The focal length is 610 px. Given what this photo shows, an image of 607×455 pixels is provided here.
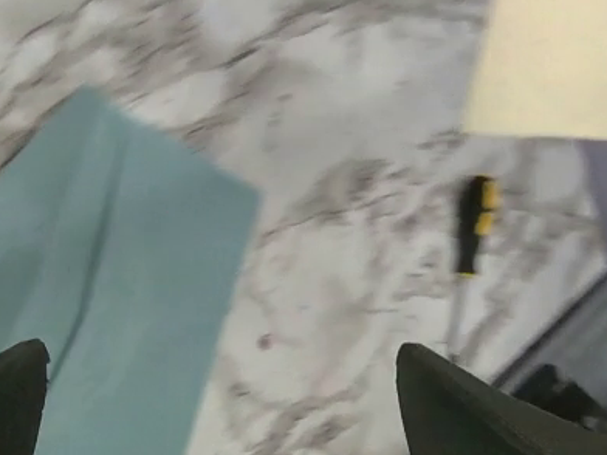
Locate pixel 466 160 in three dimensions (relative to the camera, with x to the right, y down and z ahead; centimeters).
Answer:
(13.6, -5.6, 53.0)

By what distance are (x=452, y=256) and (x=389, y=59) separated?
0.162 meters

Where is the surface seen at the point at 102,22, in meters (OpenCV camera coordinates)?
(-0.106, -0.108, 0.322)

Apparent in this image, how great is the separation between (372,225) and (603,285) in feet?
1.180

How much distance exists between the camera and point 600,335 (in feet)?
2.159

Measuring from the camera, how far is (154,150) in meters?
0.331

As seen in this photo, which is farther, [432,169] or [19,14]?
[432,169]

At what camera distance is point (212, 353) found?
13.48 inches

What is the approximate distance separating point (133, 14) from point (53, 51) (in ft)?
0.177

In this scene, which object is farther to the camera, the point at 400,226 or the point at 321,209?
the point at 400,226

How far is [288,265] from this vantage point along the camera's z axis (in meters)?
0.389

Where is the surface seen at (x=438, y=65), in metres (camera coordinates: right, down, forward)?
(0.109, -0.130, 0.515)

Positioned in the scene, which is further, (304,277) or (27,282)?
(304,277)

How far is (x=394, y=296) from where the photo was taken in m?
0.453

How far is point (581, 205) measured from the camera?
0.660 meters

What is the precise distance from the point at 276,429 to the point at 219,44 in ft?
0.779

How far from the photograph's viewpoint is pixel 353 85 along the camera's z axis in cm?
44.6

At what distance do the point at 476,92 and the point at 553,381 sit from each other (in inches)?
19.35

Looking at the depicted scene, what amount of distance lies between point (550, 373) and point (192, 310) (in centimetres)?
39.1

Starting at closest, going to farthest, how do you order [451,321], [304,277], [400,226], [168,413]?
[168,413] < [304,277] < [400,226] < [451,321]

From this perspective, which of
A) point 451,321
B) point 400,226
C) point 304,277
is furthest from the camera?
point 451,321

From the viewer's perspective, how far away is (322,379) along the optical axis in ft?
1.309

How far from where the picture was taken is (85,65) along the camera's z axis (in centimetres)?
31.2
